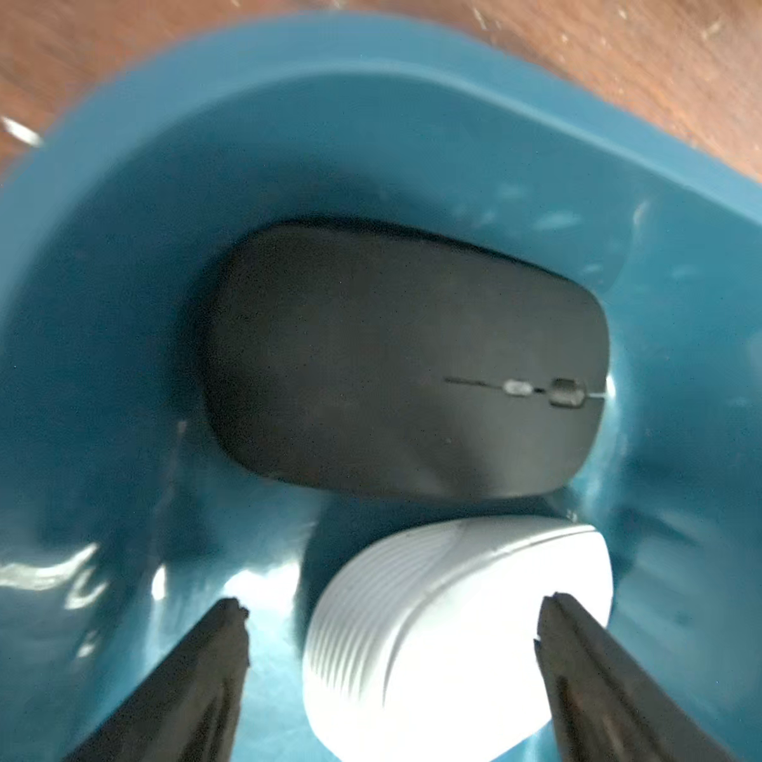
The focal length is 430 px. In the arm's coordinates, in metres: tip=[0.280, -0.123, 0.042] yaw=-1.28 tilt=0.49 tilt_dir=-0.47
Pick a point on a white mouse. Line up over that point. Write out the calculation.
White mouse: at (435, 634)
Spot straight below the gripper: (384, 617)
Error right in the image ≈ 0.011 m
Error up in the image ≈ -0.002 m
Image right, in the arm's axes = (cos(yaw), sin(yaw)) = (cos(-1.28), sin(-1.28)) = (0.287, -0.958)
Image up, in the arm's axes = (-sin(yaw), cos(yaw)) = (0.958, 0.287)
Move = error right × image right + error up × image up = 0.011 × (0.287, -0.958) + (-0.002) × (0.958, 0.287) = (0.001, -0.011) m
New position = tip + move = (0.280, -0.123) + (0.001, -0.011) = (0.281, -0.134) m
Length of the move = √(0.001² + (-0.011)²) = 0.011 m
Lined up before the move (within 0.02 m)? 0.011 < 0.02, so yes
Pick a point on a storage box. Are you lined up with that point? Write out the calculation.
Storage box: at (759, 369)
Spot straight below the gripper: (384, 617)
Error right in the image ≈ 0.086 m
Error up in the image ≈ 0.051 m
Image right, in the arm's axes = (cos(yaw), sin(yaw)) = (cos(-1.28), sin(-1.28)) = (0.287, -0.958)
Image up, in the arm's axes = (-sin(yaw), cos(yaw)) = (0.958, 0.287)
Move = error right × image right + error up × image up = 0.086 × (0.287, -0.958) + 0.051 × (0.958, 0.287) = (0.074, -0.068) m
New position = tip + move = (0.280, -0.123) + (0.074, -0.068) = (0.354, -0.191) m
Length of the move = √(0.074² + (-0.068)²) = 0.100 m
Lined up (within 0.02 m)? 0.100 ≥ 0.02, so no
